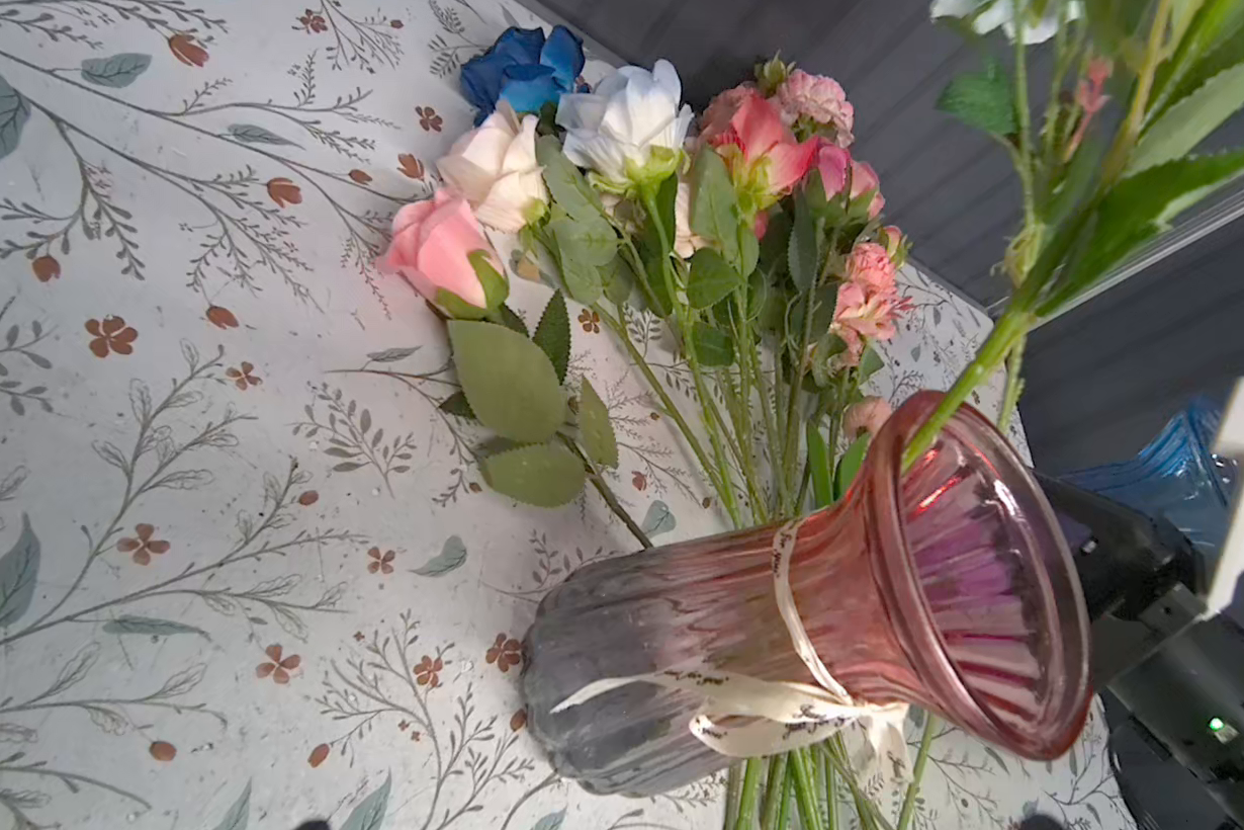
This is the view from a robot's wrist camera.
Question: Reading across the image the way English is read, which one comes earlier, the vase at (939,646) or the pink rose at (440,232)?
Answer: The pink rose.

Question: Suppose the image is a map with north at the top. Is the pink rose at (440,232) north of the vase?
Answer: Yes.

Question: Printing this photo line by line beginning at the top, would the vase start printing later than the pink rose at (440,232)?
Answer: Yes.

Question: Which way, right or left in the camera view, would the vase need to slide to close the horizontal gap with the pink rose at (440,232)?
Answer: Left.

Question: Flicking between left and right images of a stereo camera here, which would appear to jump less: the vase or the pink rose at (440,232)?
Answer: The pink rose.

